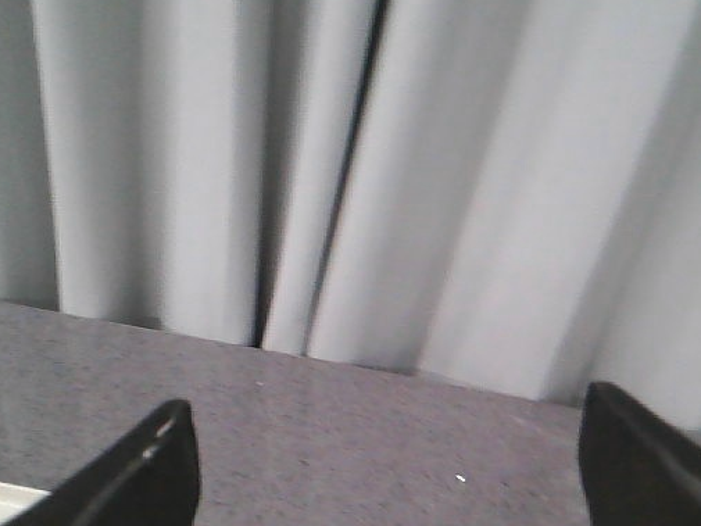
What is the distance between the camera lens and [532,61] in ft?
1.77

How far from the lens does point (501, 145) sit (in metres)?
0.58

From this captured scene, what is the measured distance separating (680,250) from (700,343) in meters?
0.10

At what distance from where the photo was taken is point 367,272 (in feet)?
2.02

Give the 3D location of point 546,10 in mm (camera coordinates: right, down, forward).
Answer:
(150, -194, 519)

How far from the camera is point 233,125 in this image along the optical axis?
0.55m

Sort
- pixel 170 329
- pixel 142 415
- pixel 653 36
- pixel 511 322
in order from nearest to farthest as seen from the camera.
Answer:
pixel 653 36 < pixel 142 415 < pixel 511 322 < pixel 170 329

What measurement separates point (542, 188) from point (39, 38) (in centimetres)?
41.3

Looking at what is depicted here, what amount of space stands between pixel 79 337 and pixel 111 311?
4.5 cm

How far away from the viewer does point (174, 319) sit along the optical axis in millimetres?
686

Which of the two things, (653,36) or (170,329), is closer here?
(653,36)

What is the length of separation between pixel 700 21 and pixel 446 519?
1.379 feet

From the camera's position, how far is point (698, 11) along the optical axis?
1.569 ft

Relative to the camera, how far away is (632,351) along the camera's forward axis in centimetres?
67.0

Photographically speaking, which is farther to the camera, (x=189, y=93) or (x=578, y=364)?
(x=578, y=364)

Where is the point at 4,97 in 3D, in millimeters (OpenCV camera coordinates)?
(-293, -141, 599)

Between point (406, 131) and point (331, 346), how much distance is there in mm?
230

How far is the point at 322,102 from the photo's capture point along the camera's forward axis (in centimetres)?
53.4

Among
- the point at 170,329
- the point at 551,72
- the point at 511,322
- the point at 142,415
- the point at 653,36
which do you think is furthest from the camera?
the point at 170,329

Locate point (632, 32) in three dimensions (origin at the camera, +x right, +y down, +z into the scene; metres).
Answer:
(0.209, -0.171, 0.499)

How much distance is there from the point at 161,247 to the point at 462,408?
325mm

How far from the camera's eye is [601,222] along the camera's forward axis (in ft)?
1.86

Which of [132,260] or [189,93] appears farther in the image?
[132,260]
